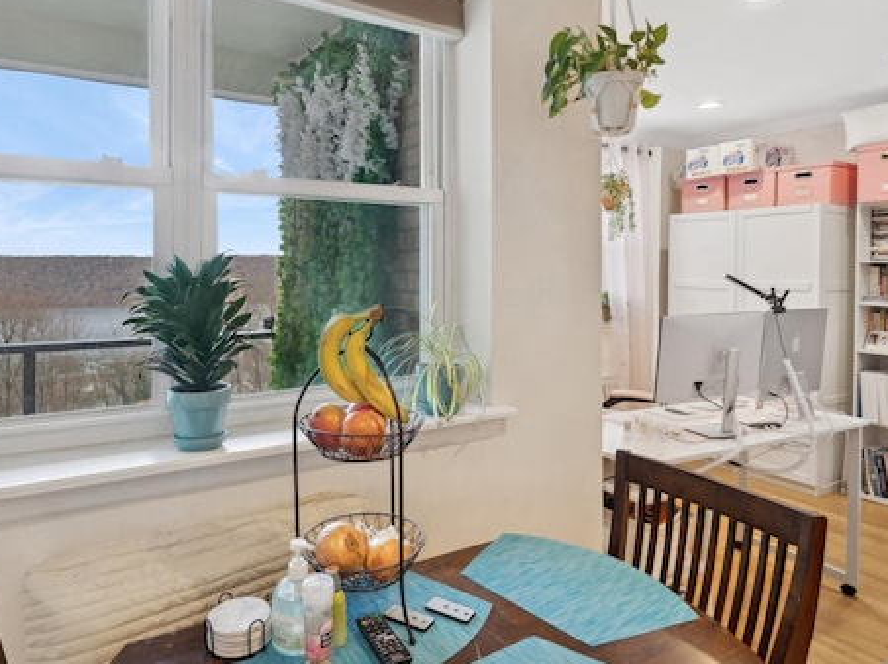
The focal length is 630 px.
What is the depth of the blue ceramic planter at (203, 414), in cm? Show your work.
Edges: (199, 390), (199, 452)
Physical span ≈ 14.3 cm
Span in pixels = 452 - 390 = 62 px
Depth = focal length × physical span / span in pixels = 630 × 14.3 / 62 = 145.3 cm
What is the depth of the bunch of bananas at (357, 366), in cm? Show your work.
Edges: (376, 306), (404, 421)
Physical span ≈ 21.8 cm
Span in pixels = √((404 - 376)² + (421 - 306)²) = 118 px
Depth = focal length × physical span / span in pixels = 630 × 21.8 / 118 = 116.4 cm
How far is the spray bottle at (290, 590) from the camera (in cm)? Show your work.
Edges: (295, 538), (284, 655)
Physical span ≈ 19.0 cm
Span in pixels = √((295 - 284)² + (655 - 538)²) = 118 px
Depth = focal length × physical span / span in pixels = 630 × 19.0 / 118 = 101.4 cm
